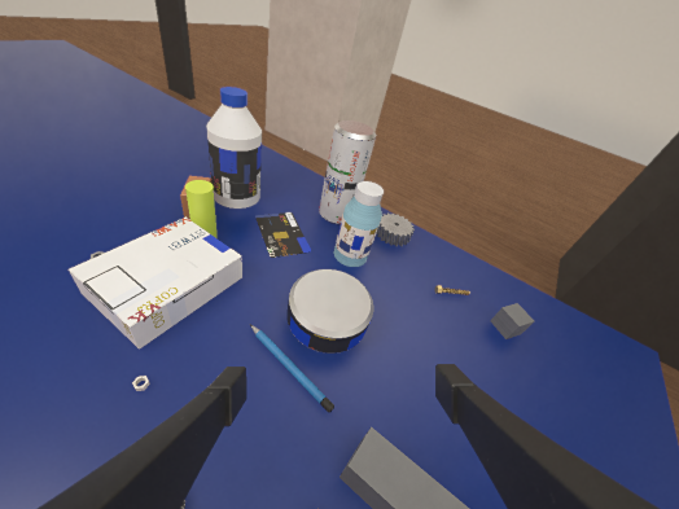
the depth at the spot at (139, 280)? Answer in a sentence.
Relative to the camera, the spot at (139, 280) sits at a depth of 27.6 cm.
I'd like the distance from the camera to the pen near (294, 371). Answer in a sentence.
Measured from the camera, the pen near (294, 371) is 27.2 cm away.
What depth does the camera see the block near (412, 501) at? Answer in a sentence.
From where the picture was taken, the block near (412, 501) is about 20.0 cm away.
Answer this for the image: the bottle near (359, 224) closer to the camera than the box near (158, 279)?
Nope
